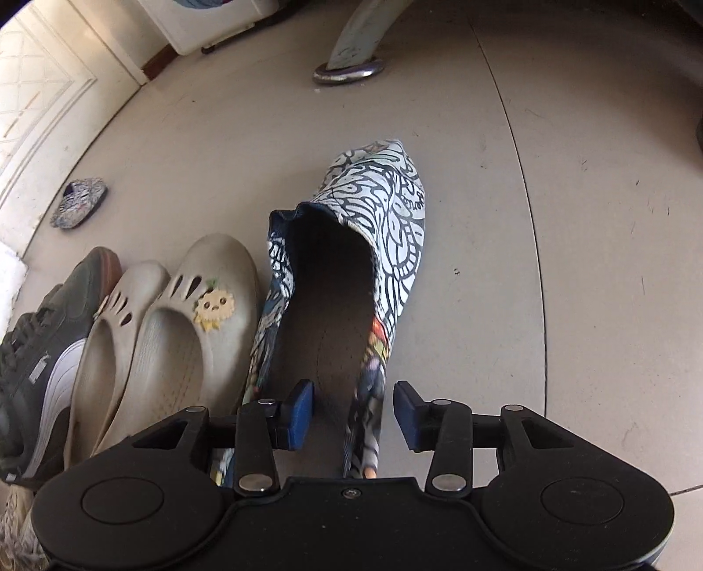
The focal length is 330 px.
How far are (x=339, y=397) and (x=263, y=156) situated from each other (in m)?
0.248

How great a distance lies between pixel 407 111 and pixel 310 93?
0.141 meters

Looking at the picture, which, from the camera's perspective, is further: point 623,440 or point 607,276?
point 607,276

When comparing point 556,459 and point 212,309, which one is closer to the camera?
point 556,459

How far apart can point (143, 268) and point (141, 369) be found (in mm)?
87

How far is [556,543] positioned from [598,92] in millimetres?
367

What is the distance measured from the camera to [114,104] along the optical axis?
761 millimetres

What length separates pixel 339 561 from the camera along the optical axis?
3.8cm

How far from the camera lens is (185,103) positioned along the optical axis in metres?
0.483

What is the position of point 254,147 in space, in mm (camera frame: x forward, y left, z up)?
(304, 106, 169)

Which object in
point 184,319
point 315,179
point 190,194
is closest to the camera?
point 184,319

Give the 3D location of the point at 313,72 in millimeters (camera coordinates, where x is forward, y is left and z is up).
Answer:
(320, 50, 284)

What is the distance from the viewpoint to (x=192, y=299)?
17.3cm

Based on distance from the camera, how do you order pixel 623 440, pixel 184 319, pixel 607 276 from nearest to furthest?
pixel 623 440
pixel 607 276
pixel 184 319

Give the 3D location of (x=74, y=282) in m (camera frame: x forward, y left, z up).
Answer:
(0.247, 0.290, 0.027)

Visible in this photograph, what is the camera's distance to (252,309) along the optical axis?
182 millimetres

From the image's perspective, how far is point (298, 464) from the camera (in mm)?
155

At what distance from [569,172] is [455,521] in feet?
0.764

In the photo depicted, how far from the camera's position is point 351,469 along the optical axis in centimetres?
11.8

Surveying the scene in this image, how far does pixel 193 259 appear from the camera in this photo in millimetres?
188

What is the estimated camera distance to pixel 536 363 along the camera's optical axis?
0.484 ft

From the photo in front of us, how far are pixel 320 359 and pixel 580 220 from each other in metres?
0.180

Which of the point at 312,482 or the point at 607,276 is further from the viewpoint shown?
the point at 607,276
